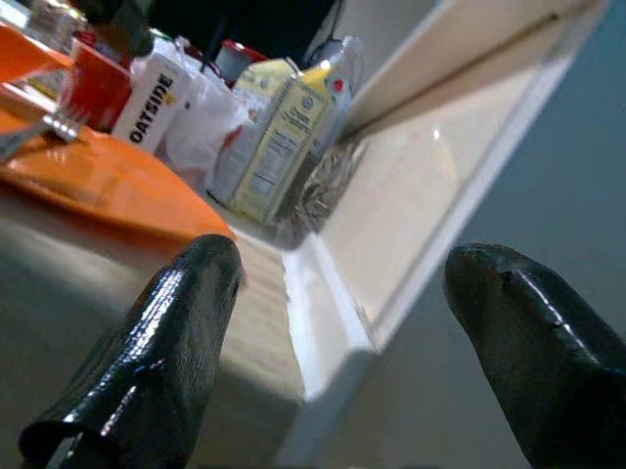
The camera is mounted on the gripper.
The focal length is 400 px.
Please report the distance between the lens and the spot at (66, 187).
The spot at (66, 187) sits about 0.220 m away.
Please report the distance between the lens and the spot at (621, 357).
The spot at (621, 357) sits about 0.058 m away.
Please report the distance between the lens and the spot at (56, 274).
The spot at (56, 274) sits about 0.151 m away.
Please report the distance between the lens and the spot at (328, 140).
The spot at (328, 140) sits about 0.557 m away.
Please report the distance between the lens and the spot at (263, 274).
The spot at (263, 274) sits about 0.293 m away.
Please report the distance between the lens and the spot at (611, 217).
The spot at (611, 217) sits about 0.156 m away.
